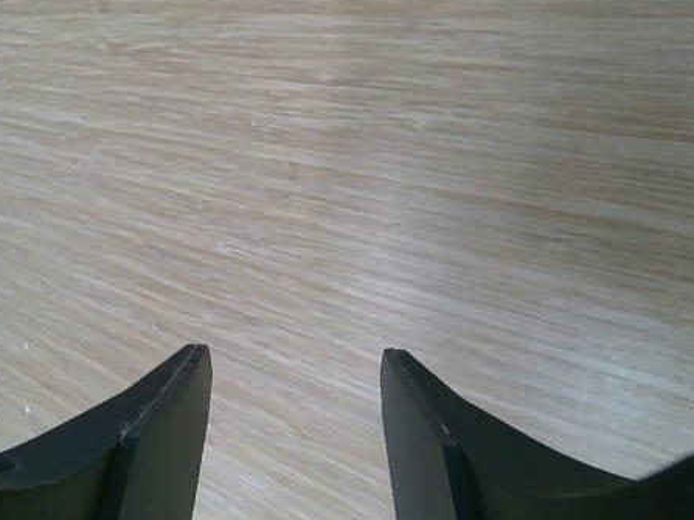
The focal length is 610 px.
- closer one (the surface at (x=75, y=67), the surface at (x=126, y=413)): The surface at (x=126, y=413).
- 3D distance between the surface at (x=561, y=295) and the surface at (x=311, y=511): 152 mm.
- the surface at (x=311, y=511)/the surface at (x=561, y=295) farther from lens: The surface at (x=311, y=511).
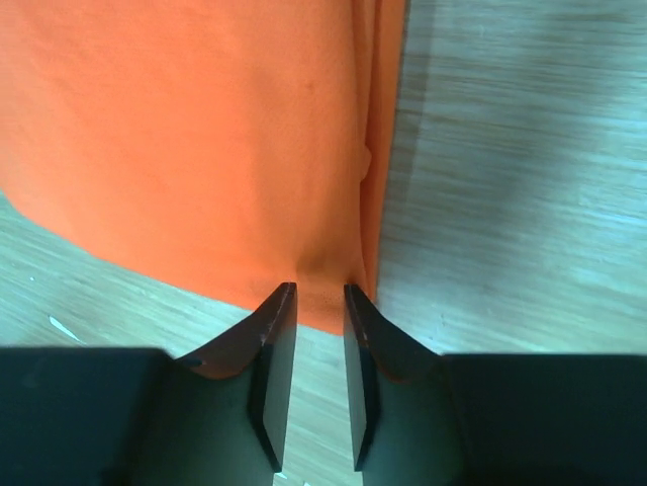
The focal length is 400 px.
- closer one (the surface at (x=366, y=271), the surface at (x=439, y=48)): The surface at (x=439, y=48).
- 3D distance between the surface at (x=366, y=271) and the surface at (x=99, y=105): 129 mm.
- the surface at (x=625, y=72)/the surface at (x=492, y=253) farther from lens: The surface at (x=492, y=253).
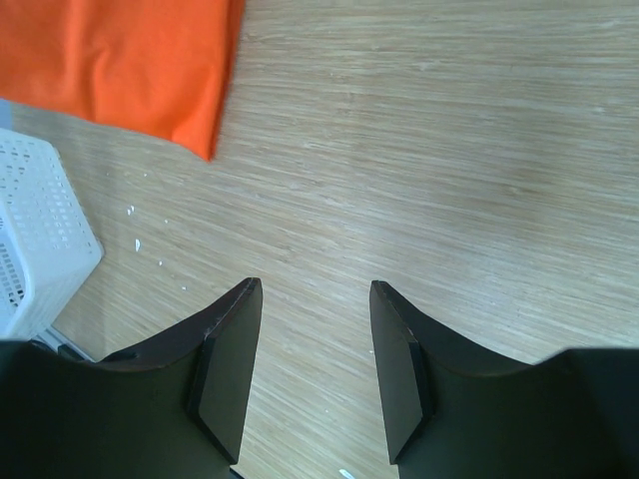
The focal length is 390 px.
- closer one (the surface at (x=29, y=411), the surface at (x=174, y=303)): The surface at (x=29, y=411).
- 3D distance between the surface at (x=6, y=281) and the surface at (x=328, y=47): 686 mm.
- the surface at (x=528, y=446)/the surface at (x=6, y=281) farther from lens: The surface at (x=6, y=281).
